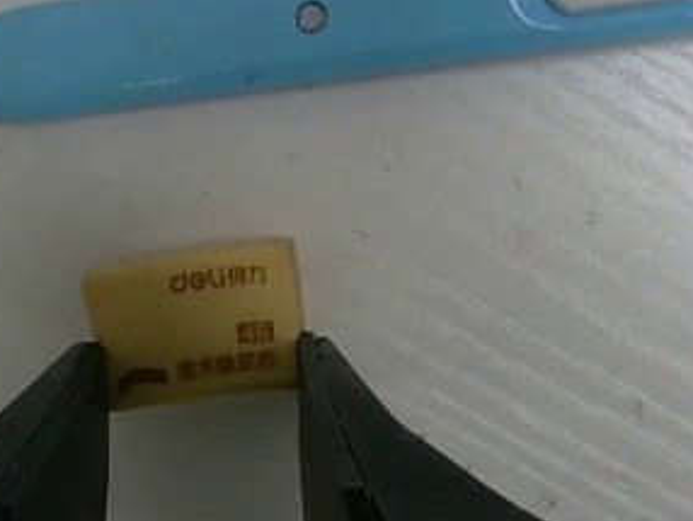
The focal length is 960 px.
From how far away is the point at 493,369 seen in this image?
0.153 meters

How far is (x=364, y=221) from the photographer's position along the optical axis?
152 millimetres

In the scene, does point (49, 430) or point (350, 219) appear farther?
point (350, 219)

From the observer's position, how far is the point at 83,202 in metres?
0.154

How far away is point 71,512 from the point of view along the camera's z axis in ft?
0.359

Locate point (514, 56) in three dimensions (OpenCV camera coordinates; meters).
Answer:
(0.024, -0.030, 0.144)

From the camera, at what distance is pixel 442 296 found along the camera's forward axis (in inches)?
5.99

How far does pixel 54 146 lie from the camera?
154mm

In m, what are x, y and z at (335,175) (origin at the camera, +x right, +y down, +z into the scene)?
(-0.002, -0.013, 0.152)

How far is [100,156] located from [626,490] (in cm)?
9.8

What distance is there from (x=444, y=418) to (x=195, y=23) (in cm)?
7.2

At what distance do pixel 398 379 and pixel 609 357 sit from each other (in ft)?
0.105

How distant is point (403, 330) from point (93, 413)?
0.171 ft

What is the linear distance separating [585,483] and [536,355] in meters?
0.021

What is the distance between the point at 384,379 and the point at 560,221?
1.44 inches

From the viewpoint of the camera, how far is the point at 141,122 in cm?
15.3

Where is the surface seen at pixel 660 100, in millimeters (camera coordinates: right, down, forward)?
(46, -24, 148)

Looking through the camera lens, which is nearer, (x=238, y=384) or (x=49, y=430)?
(x=49, y=430)

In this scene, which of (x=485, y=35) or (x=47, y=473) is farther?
(x=485, y=35)

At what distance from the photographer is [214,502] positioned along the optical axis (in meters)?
0.157

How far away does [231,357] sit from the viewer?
0.484 feet
